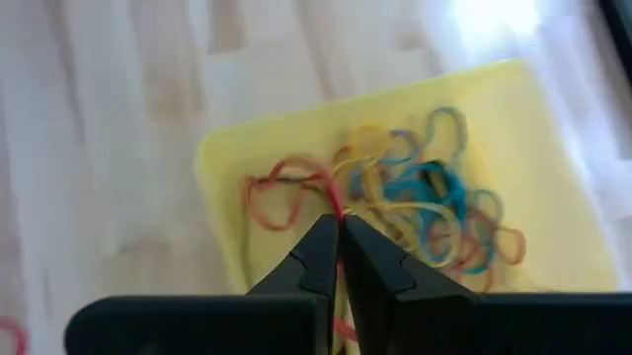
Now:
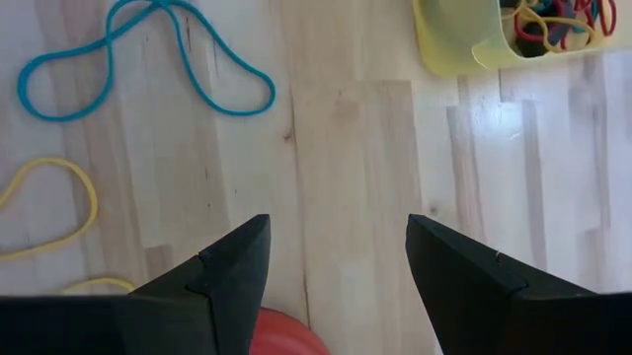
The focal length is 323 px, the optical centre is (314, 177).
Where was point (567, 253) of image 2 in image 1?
out of view
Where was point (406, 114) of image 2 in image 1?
out of view
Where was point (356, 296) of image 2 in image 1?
out of view
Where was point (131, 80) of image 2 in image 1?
out of view
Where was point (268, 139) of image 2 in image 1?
out of view
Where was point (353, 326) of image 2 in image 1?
out of view
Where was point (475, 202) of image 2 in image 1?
out of view
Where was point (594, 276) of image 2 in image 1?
out of view
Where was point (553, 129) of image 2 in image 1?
out of view
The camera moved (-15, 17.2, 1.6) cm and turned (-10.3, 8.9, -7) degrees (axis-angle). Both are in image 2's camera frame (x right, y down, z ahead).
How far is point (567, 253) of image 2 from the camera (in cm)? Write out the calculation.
Match in image 1: out of view, so can't triangulate
Depth by eye: about 29.2 cm
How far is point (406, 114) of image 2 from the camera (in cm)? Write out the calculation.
Match in image 1: out of view, so can't triangulate
Depth by eye: about 22.0 cm
